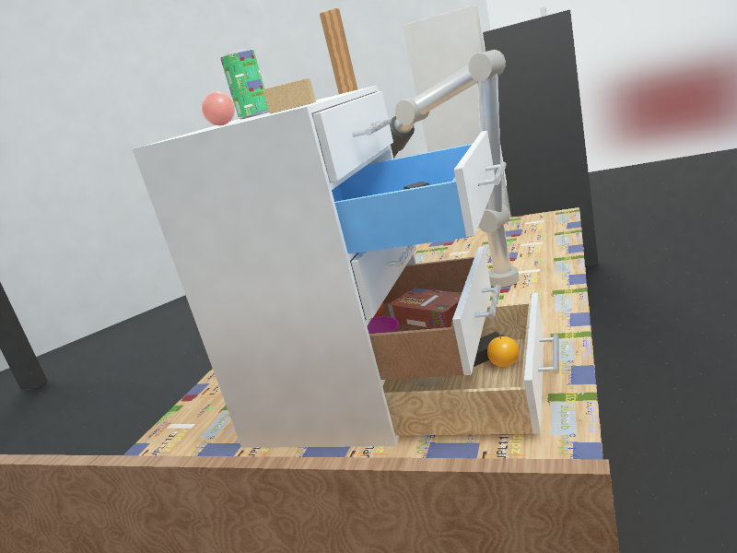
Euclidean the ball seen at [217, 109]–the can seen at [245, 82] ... 14.0 cm
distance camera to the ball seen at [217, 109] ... 97.3 cm
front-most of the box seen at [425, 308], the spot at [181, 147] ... the spot at [181, 147]
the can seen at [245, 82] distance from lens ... 108.3 cm
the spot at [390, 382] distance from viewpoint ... 117.9 cm
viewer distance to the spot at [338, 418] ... 101.1 cm
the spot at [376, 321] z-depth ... 113.8 cm
